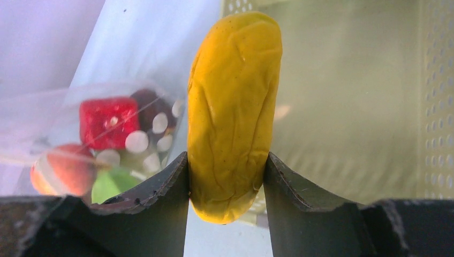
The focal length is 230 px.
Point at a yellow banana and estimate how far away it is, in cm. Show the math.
Location: (233, 102)
Edges: (187, 111), (272, 122)
Span in the image = √((272 - 187)² + (122 - 111)²) = 86 px
Real span ≈ 4.3 cm
Depth = focal length × real span / span in the image = 230 × 4.3 / 86 = 11.5 cm
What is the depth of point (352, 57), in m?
0.266
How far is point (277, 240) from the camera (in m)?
0.102
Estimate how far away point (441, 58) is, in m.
0.215
